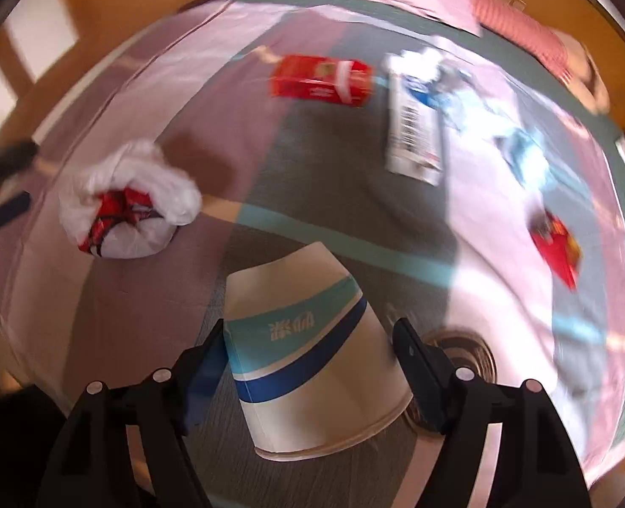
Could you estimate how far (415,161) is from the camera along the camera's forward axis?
0.626 feet

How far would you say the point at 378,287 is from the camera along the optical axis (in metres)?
0.157

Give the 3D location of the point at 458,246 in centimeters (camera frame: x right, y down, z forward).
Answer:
(10.6, -0.5, 16.8)

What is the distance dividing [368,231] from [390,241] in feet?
0.052

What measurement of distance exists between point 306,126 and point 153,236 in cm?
14.5

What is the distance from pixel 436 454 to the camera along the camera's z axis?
0.120 meters

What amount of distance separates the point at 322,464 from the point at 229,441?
2.28 inches

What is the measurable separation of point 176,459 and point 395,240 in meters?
0.165

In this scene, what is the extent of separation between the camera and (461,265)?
163 mm

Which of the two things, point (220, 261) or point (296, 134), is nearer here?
point (220, 261)

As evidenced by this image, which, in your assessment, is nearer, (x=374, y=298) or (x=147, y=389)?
(x=147, y=389)

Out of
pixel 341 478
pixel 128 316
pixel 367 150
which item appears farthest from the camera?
pixel 367 150

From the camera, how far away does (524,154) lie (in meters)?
0.189

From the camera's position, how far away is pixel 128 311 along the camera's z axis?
143 mm

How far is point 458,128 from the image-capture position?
8.33 inches

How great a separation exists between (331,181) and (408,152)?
0.245 ft

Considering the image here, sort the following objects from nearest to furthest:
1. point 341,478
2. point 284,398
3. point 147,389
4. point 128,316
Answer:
1. point 147,389
2. point 284,398
3. point 341,478
4. point 128,316

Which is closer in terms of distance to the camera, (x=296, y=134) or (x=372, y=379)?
(x=372, y=379)

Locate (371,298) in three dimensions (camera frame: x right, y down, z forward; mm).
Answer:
(36, 27, 154)

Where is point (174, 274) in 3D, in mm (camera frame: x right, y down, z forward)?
(-90, 13, 153)

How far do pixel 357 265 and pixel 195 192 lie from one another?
113 mm

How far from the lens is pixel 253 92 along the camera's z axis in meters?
0.211

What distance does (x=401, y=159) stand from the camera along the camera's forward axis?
0.191 m
